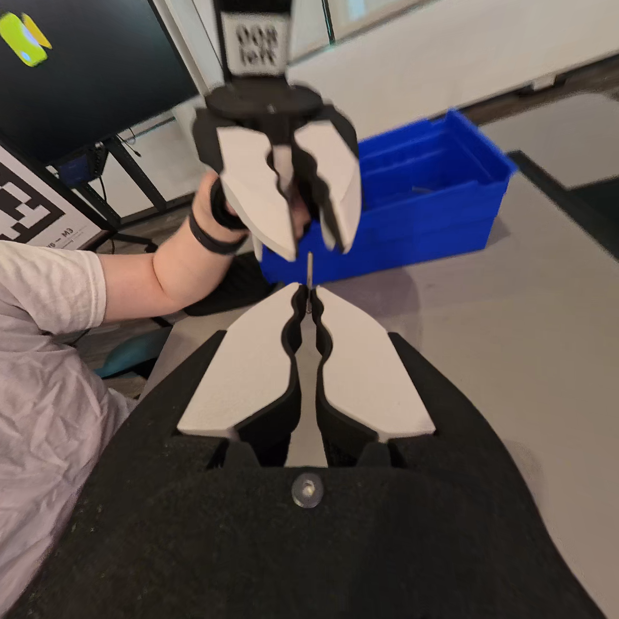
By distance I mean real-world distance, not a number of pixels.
Point (283, 314) to point (341, 325), how far? Tell me briefly.
Looks like 0.023 metres.
I'm trying to tell which is farther from the camera, point (434, 51) or point (152, 275). Tell me briefly.
Point (434, 51), I'd say.
what is distance of point (283, 314) to the camera
Tell me briefly.
Maybe 0.103 metres.
Which of point (341, 325) or point (499, 135) is the shorter distance from the camera? Answer in a sentence.
I'd say point (341, 325).
Is point (9, 4) nearer the camera than point (586, 445) is?
nope
How far would I have to move to get from point (499, 135) to point (586, 445) in a straight line? Answer in a sentence.
It comes to 0.525 metres.
